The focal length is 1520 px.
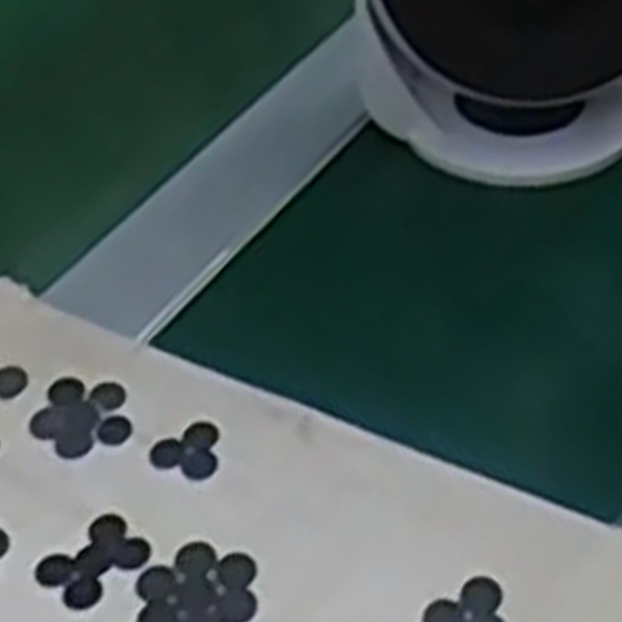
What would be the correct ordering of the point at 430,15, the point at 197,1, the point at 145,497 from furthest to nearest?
1. the point at 197,1
2. the point at 430,15
3. the point at 145,497

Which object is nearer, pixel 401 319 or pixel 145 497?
pixel 145 497

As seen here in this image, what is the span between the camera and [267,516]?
39.6 centimetres

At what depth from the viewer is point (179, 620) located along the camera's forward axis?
1.236 ft

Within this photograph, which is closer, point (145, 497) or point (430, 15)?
point (145, 497)

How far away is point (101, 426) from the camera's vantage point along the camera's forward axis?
42.3 centimetres

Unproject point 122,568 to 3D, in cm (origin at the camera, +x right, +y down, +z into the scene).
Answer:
(-4.6, 6.3, 39.0)

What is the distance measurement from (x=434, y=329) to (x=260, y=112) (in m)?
0.126

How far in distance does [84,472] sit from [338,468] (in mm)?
67

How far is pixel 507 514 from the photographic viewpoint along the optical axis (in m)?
0.390

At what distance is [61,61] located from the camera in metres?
1.948

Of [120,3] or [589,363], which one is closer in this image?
[589,363]

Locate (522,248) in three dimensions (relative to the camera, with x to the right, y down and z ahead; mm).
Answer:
(75, -22, 533)

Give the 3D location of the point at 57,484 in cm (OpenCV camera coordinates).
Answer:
(-6.5, 4.5, 41.0)

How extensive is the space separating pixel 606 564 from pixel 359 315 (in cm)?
18.0

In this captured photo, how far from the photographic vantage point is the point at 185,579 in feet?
1.263

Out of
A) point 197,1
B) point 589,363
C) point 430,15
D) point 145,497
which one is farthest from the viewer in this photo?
point 197,1

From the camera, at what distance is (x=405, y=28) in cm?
46.4

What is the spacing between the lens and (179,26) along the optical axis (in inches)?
73.64

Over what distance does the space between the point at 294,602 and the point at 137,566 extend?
4.1cm

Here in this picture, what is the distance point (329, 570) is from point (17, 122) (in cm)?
170.8

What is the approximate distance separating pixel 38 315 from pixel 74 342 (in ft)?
0.057

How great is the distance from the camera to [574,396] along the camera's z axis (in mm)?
497
